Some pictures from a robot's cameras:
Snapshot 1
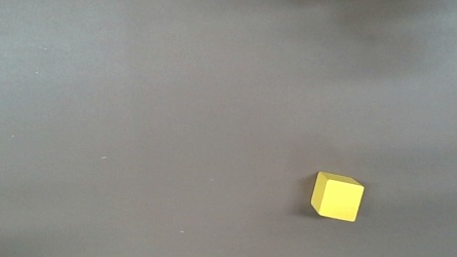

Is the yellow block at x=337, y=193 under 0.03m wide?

No.

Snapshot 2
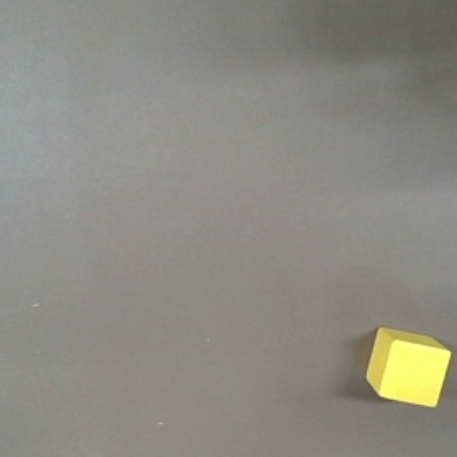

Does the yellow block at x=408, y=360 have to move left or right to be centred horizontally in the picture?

Left.

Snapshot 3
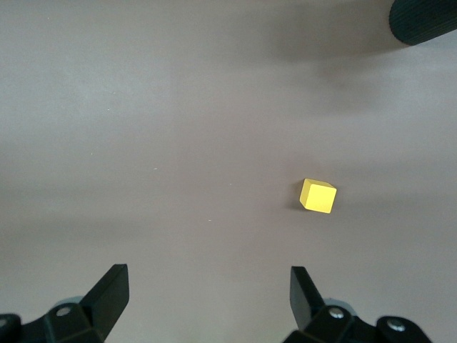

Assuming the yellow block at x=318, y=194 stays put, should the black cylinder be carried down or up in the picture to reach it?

Down.

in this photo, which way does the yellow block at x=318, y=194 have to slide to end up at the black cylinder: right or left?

Right.

